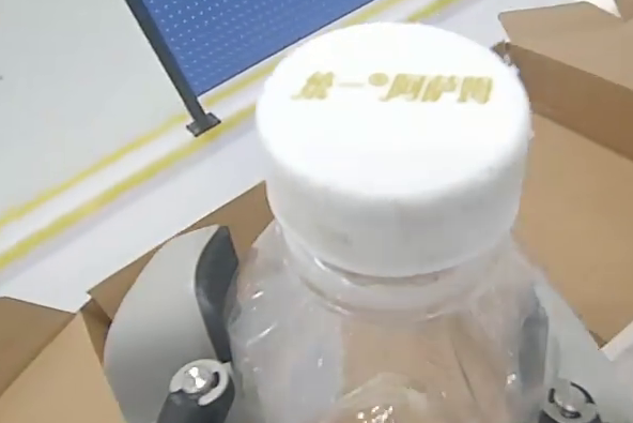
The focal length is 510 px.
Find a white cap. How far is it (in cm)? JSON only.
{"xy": [395, 135], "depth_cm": 6.6}
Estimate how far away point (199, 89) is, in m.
2.301
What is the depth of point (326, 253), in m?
0.072
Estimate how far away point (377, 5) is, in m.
2.601
